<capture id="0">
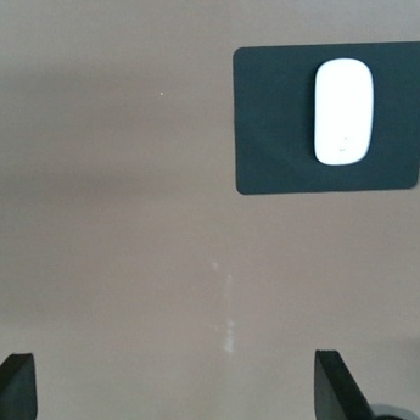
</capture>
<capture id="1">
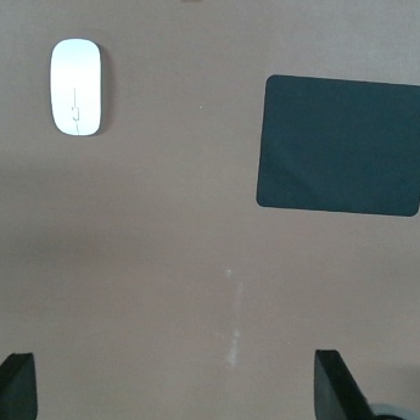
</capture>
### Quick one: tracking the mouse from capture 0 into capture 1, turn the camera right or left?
Left

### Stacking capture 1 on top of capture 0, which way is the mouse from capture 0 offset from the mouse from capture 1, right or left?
Right

